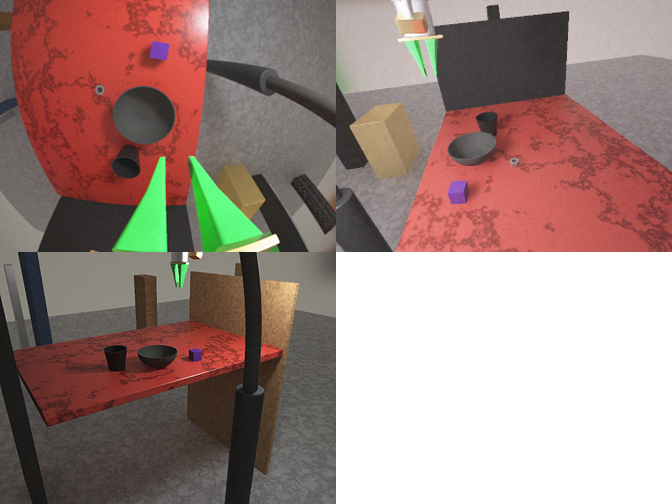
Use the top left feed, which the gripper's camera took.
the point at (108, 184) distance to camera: 539 millimetres
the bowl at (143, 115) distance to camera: 411 millimetres
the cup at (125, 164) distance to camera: 455 millimetres
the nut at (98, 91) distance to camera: 367 millimetres
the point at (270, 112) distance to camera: 1240 millimetres
